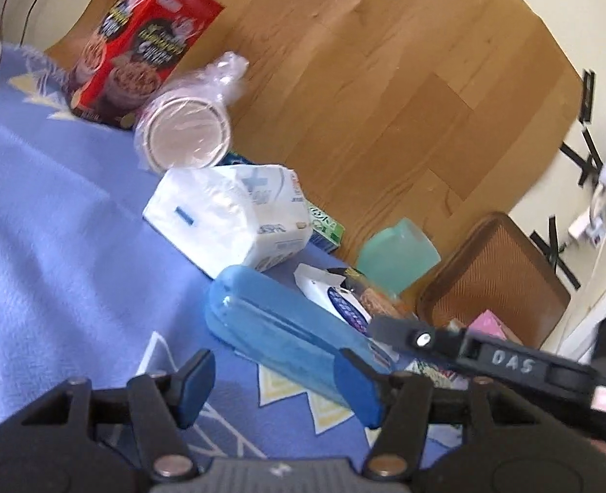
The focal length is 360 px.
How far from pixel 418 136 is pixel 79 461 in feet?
1.836

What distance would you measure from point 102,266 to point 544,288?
0.737 m

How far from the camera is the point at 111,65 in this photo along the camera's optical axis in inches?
12.33

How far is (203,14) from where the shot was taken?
33.2 centimetres

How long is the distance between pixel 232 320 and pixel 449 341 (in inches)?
4.50

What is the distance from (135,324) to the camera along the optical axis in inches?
6.21

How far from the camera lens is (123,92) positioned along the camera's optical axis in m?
0.346

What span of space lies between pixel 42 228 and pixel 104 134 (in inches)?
7.63

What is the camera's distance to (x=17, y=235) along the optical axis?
0.145 metres

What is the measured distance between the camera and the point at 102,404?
0.257 ft

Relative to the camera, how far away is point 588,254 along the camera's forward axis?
62.9 cm

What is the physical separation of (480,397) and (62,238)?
203 mm

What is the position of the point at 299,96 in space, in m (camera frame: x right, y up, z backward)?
(-0.003, 0.216, -0.496)

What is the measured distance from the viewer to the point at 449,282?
585 millimetres

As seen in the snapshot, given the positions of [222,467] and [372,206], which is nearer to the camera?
[222,467]

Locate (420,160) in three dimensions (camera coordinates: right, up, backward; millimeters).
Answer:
(182, 134, -537)

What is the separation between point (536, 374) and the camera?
5.40 inches

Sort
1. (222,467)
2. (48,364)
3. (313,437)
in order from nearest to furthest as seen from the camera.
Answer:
(222,467) → (48,364) → (313,437)

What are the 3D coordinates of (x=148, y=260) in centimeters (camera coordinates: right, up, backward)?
(-9.5, -0.8, -21.1)

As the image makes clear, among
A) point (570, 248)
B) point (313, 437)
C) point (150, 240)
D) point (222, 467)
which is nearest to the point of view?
point (222, 467)

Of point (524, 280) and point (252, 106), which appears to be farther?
point (524, 280)

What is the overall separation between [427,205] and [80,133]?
0.499m

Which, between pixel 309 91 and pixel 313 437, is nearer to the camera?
pixel 313 437
